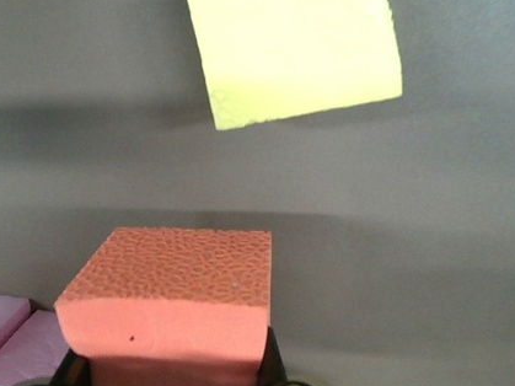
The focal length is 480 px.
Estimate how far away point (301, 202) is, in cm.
22.1
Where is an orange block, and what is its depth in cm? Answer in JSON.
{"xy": [165, 310], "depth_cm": 12.6}
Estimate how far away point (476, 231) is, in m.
0.21
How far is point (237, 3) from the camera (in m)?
0.14
